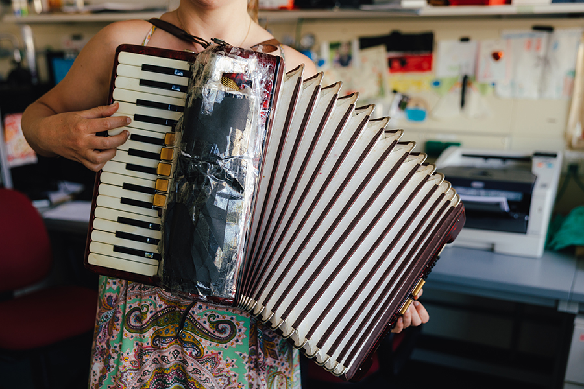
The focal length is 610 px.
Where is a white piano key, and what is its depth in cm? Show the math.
Location: (151, 60)
Edges: (117, 56), (189, 65)
Apparent span = √((189 - 117)² + (65 - 56)²) = 73 px
Actual span ≈ 11.3 cm
Depth = focal length · actual span / apparent span = 610 · 11.3 / 73 = 94.4 cm
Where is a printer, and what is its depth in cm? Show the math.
Location: (503, 196)
Edges: (448, 147), (544, 236)
Apparent span = √((544 - 448)² + (236 - 147)²) = 131 px
Actual span ≈ 39.0 cm
Depth = focal length · actual span / apparent span = 610 · 39.0 / 131 = 181.6 cm
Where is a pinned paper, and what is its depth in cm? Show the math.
Location: (492, 61)
Edges: (489, 83), (494, 39)
Apparent span = √((494 - 489)² + (83 - 39)²) = 44 px
Actual span ≈ 15.1 cm
Depth = focal length · actual span / apparent span = 610 · 15.1 / 44 = 209.3 cm
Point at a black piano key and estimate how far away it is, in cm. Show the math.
Location: (159, 106)
Edges: (135, 102), (183, 109)
Apparent span = √((183 - 135)² + (109 - 102)²) = 49 px
Actual span ≈ 7.6 cm
Depth = focal length · actual span / apparent span = 610 · 7.6 / 49 = 94.6 cm
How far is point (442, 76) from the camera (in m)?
2.20
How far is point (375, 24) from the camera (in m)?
2.26
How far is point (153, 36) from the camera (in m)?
1.09
